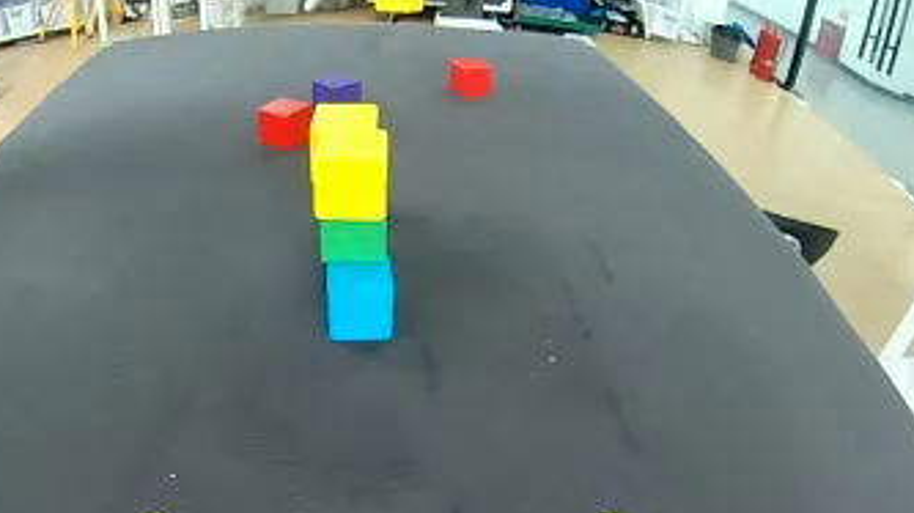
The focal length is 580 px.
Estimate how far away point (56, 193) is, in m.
0.37
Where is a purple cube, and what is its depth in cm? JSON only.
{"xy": [327, 89], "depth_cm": 45.0}
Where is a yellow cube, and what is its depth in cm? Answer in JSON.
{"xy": [352, 152], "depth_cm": 22.9}
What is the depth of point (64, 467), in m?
0.21
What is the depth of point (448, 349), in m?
0.28
